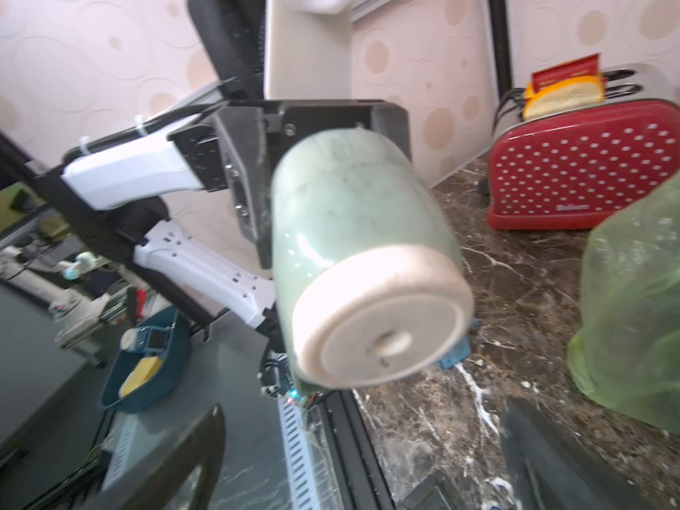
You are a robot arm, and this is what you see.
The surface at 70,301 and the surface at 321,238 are 1.45 metres apart.
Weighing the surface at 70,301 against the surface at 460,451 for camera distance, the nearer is the surface at 460,451.
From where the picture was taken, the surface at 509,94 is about 0.51 metres away.
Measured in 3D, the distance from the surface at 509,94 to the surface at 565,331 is 0.41 metres.
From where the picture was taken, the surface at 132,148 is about 0.30 metres away.
